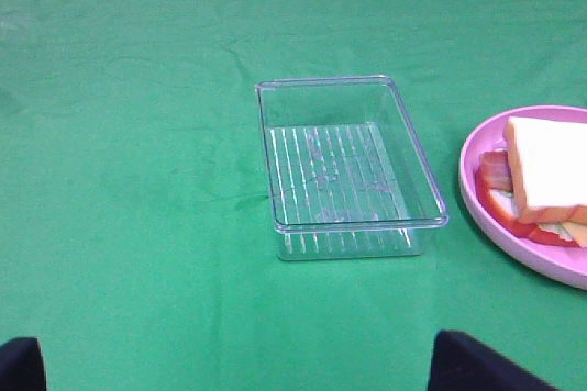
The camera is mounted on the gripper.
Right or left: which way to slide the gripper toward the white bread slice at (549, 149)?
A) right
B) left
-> A)
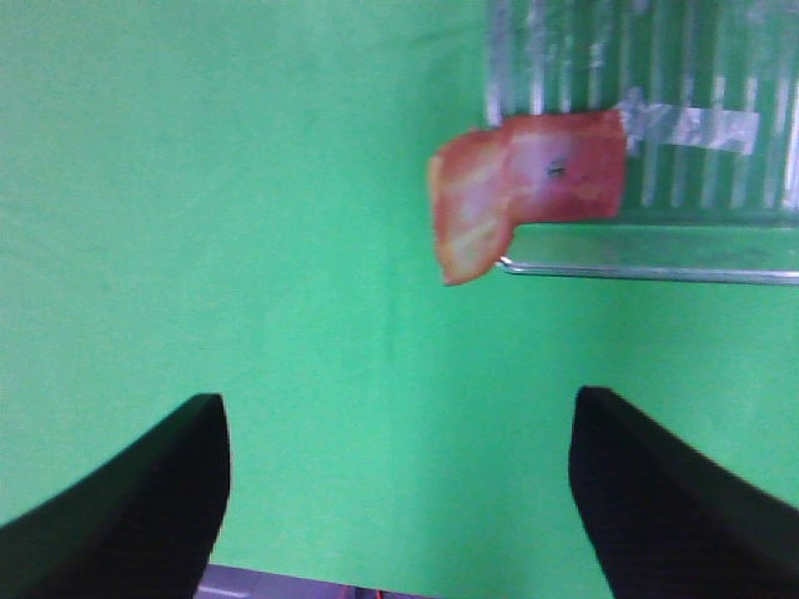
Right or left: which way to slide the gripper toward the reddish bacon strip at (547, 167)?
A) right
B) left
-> A)
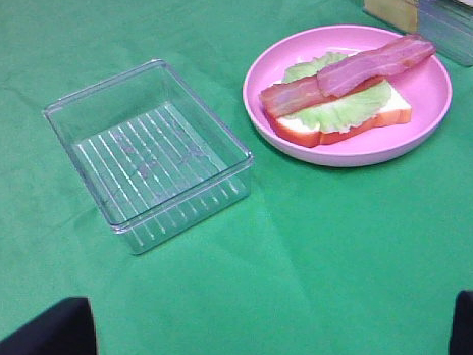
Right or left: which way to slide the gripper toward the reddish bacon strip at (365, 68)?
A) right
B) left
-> A)
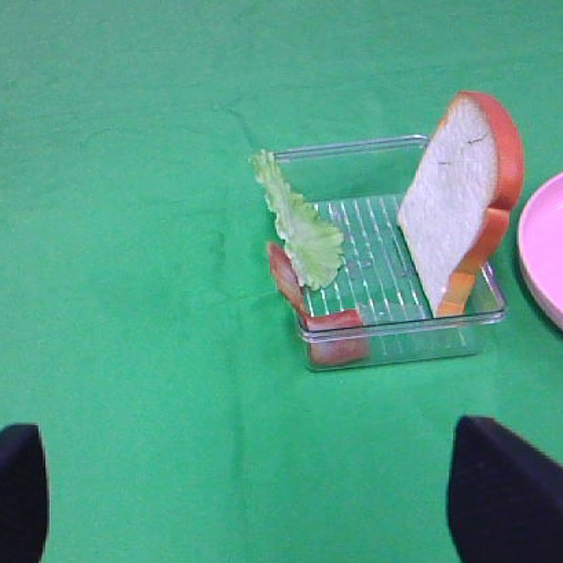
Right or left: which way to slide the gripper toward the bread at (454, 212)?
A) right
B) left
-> A)
